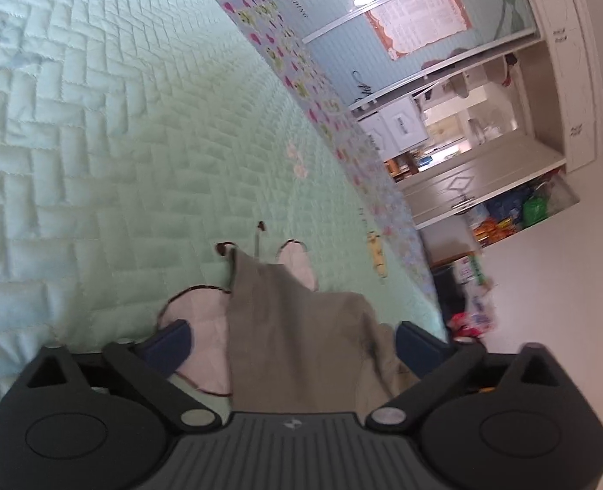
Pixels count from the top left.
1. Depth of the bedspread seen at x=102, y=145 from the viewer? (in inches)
Estimated at 5.5 in.
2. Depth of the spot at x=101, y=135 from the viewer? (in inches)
Estimated at 5.5 in.
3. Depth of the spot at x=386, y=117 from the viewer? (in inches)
Estimated at 81.0 in.
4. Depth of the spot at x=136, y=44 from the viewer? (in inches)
Estimated at 7.4 in.
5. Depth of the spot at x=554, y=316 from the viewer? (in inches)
Estimated at 65.5 in.
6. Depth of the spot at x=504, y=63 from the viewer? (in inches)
Estimated at 67.6 in.
